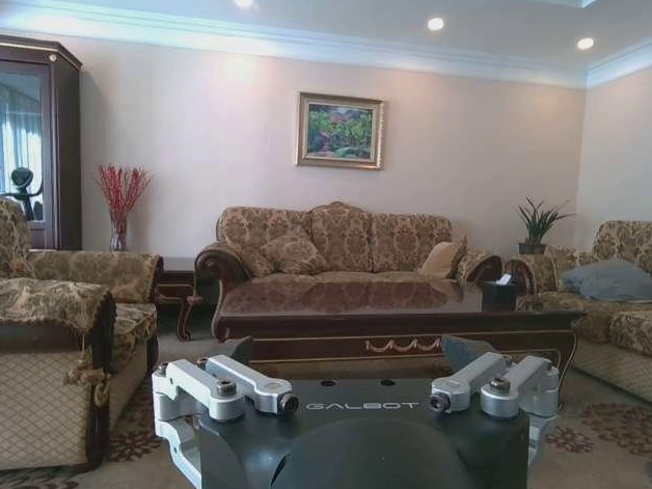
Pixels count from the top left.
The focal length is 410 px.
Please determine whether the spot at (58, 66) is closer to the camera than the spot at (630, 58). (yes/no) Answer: Yes
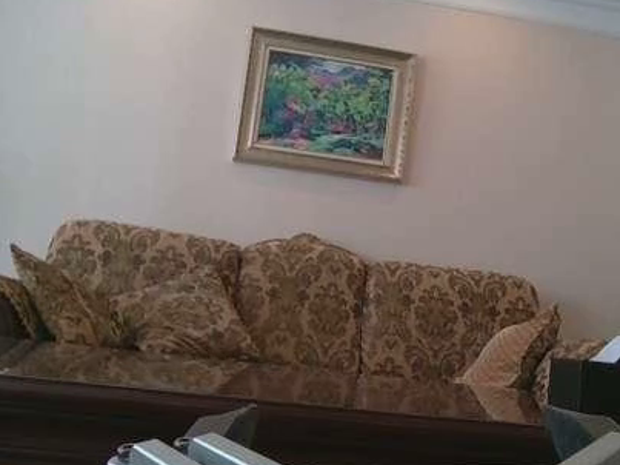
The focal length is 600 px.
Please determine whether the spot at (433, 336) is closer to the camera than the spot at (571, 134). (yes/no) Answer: Yes
